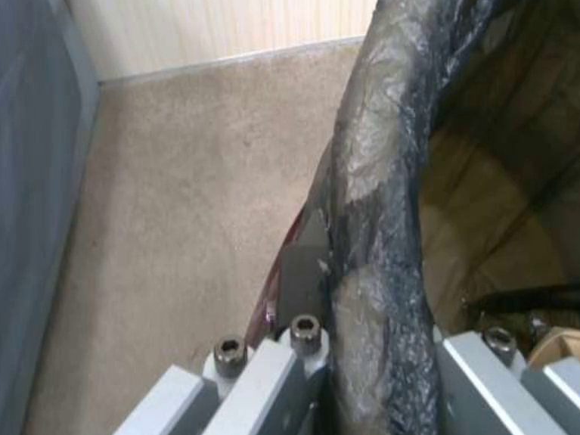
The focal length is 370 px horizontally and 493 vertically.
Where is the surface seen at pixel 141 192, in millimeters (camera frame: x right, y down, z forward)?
(-260, -32, 647)

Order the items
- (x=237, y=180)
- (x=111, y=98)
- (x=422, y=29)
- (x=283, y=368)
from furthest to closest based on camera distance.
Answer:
1. (x=111, y=98)
2. (x=237, y=180)
3. (x=422, y=29)
4. (x=283, y=368)

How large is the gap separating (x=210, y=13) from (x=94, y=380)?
1.807ft

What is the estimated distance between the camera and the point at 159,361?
1.621 feet

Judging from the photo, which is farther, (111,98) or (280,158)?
(111,98)

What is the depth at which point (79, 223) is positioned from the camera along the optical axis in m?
0.622

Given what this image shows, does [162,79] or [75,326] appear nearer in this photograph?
[75,326]

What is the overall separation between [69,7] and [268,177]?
1.487ft

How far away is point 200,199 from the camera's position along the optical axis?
2.070 ft

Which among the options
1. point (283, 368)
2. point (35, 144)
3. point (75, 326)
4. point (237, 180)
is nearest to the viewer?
point (283, 368)

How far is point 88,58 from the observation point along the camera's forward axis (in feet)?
2.464

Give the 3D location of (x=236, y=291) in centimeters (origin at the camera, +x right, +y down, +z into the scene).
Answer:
(-7.8, 8.2, 53.9)

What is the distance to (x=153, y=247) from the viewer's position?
23.15 inches

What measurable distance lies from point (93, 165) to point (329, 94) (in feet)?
1.518

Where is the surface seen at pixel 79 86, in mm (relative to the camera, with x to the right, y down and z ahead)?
(-342, -159, 603)

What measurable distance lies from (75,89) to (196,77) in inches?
10.47

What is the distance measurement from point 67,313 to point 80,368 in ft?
0.255

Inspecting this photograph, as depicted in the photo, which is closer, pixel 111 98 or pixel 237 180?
pixel 237 180

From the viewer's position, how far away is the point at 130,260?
0.579m

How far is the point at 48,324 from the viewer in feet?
1.742

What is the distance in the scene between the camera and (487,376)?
84mm

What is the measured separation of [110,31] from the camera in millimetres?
740

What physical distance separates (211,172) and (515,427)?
0.624 m
